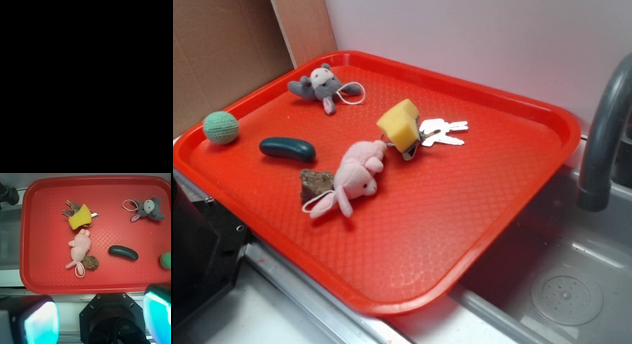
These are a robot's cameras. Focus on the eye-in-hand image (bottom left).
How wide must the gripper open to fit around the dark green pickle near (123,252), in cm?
2.4 centimetres
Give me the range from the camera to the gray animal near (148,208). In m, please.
0.286 metres
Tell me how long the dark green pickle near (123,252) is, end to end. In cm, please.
7.5 centimetres
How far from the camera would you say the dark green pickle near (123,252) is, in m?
0.283 metres
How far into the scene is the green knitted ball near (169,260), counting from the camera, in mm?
277 millimetres
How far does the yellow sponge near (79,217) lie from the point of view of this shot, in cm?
27.9 centimetres
